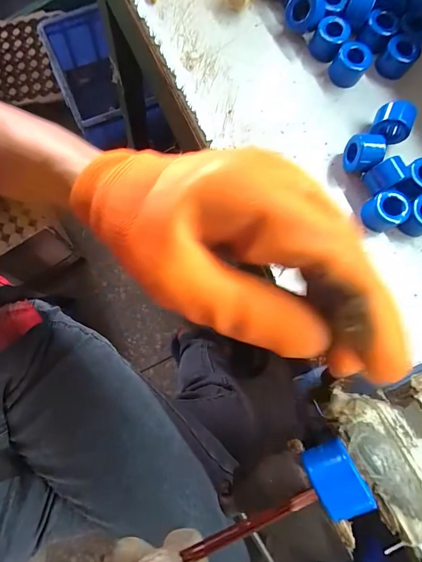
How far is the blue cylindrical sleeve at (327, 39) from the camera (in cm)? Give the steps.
Edge pixels: (343, 19), (313, 57)
True size ≈ 4.2 cm
Size in pixels = √((343 − 313)² + (57 − 19)²) = 48 px
Focal length ≈ 330 px
Depth = focal length × true size / size in pixels = 330 × 4.2 / 48 = 28.9 cm
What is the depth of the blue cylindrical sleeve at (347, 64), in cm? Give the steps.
Edge pixels: (364, 44), (334, 85)
True size ≈ 4.3 cm
Size in pixels = √((364 − 334)² + (85 − 44)²) = 51 px
Depth = focal length × true size / size in pixels = 330 × 4.3 / 51 = 27.8 cm
